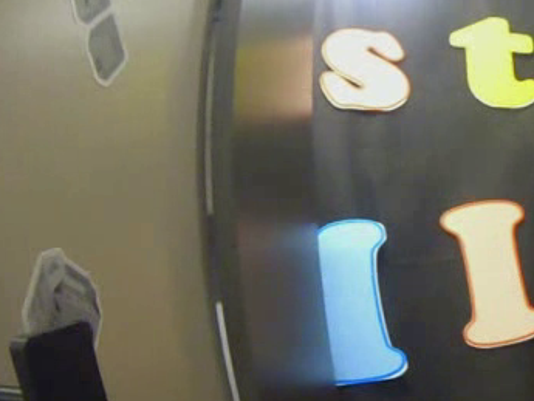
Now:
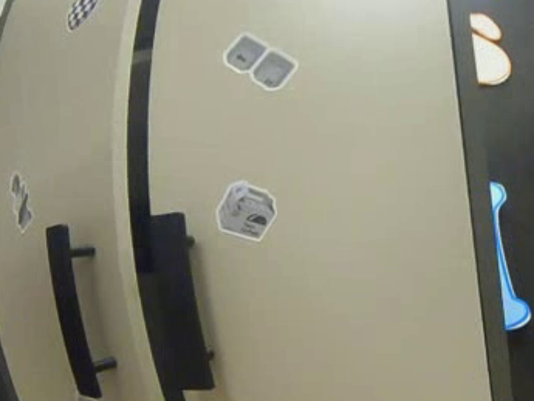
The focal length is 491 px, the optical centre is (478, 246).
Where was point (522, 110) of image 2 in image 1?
[418, 139]
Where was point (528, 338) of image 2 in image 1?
[409, 388]
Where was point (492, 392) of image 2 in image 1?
out of view
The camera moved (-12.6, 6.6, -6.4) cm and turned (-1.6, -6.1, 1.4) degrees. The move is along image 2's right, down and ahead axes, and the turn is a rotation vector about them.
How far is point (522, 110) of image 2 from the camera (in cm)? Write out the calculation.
Match in image 1: (418, 139)
Lens distortion: too large to triangulate
Estimated depth ≈ 102.3 cm
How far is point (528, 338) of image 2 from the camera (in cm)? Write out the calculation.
Match in image 1: (409, 388)
Lens distortion: too large to triangulate
Estimated depth ≈ 94.0 cm
